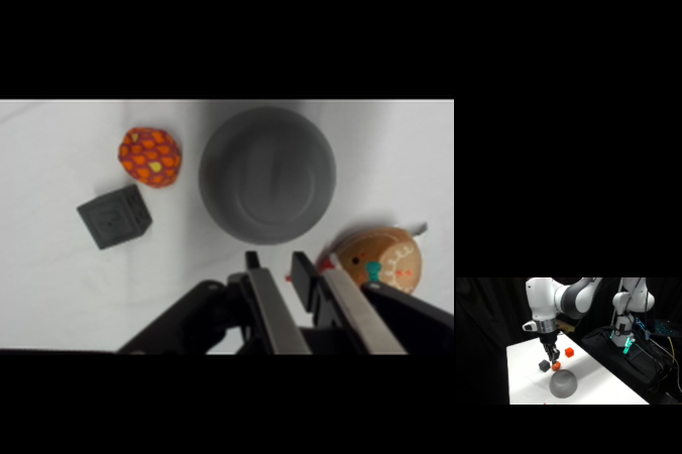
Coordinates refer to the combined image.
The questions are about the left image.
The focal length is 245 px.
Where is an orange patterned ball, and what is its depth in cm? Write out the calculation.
Pixel: (151, 156)
Opposite edges: (120, 146), (179, 166)
Apparent size = sqrt((179 - 120)**2 + (166 - 146)**2) = 62 px
True size ~ 6.5 cm
Depth = focal length * true size / apparent size = 245 * 6.5 / 62 = 25.7 cm
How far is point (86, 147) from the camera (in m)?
0.30
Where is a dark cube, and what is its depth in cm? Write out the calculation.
Pixel: (114, 215)
Opposite edges: (106, 195), (125, 240)
Apparent size = sqrt((125 - 106)**2 + (240 - 195)**2) = 49 px
True size ~ 5.5 cm
Depth = focal length * true size / apparent size = 245 * 5.5 / 49 = 27.5 cm
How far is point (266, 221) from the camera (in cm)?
27.7
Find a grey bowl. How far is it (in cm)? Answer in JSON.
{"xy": [266, 175], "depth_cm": 26.2}
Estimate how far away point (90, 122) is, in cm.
29.2
